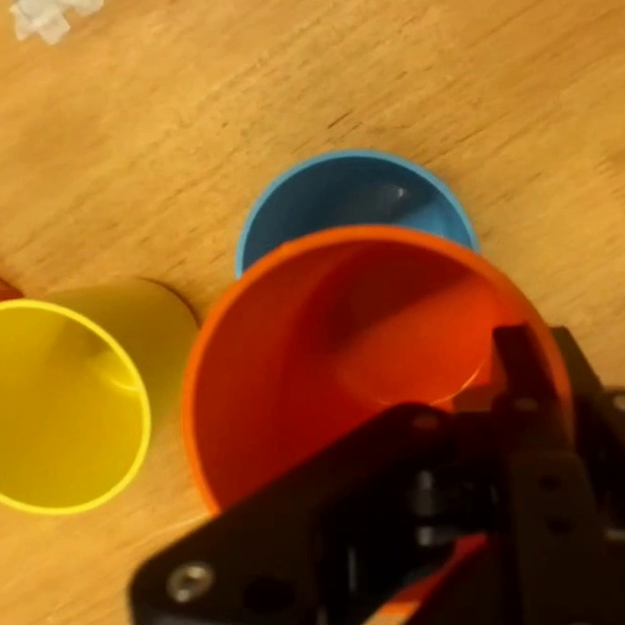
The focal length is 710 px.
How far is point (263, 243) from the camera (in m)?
0.24
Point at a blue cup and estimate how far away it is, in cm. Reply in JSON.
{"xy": [318, 207], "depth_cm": 26.9}
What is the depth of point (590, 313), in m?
0.30
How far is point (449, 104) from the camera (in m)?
0.29
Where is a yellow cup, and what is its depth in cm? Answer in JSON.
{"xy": [55, 374], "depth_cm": 30.3}
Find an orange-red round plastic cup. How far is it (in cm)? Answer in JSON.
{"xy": [348, 328], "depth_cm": 20.6}
